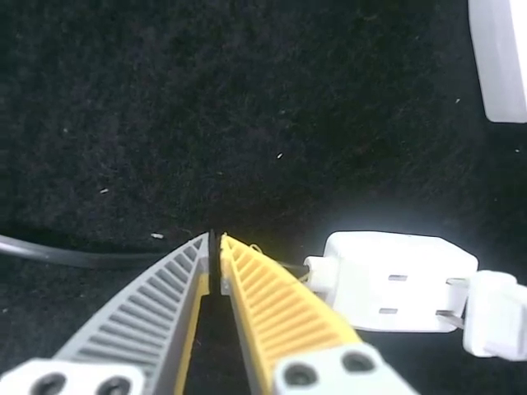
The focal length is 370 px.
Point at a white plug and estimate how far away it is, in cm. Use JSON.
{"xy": [494, 314], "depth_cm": 10.4}
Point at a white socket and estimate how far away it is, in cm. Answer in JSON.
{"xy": [395, 282], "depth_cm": 11.3}
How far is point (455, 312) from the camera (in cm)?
11.9
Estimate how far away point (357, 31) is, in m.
0.11
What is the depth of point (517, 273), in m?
0.14
